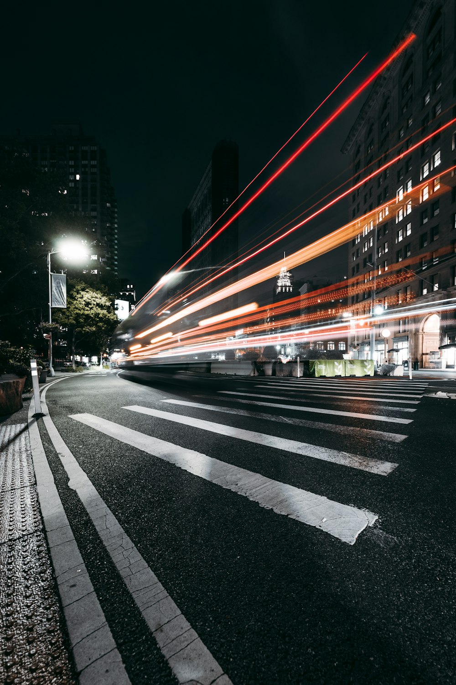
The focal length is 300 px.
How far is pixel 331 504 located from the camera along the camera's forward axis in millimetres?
2721

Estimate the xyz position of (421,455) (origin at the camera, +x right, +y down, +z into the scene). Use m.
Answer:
(2.62, 1.53, 4.11)

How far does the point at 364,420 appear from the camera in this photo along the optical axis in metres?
6.30

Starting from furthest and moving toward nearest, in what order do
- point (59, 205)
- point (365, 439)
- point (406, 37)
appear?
1. point (406, 37)
2. point (59, 205)
3. point (365, 439)

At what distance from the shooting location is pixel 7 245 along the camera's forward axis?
2061cm

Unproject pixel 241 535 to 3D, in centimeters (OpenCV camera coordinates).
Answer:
(10, 145, 227)

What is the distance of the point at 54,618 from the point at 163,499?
1359mm

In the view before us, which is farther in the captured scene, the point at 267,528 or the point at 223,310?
the point at 223,310

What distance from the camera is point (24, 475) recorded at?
11.7 feet

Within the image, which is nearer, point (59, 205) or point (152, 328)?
point (59, 205)

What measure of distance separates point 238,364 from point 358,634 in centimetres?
2374

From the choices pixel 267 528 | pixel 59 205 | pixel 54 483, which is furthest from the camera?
pixel 59 205

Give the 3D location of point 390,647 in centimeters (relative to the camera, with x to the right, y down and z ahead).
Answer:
(74, 139, 138)

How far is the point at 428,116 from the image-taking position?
39.5 meters

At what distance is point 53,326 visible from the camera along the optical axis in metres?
21.5

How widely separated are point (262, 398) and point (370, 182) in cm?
6026

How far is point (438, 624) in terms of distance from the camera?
4.89 ft

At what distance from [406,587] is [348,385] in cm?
1382

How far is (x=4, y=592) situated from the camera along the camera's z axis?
1.79 metres

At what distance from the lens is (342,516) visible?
2.53 m

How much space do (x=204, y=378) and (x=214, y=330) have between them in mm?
19721

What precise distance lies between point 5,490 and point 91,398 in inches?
296
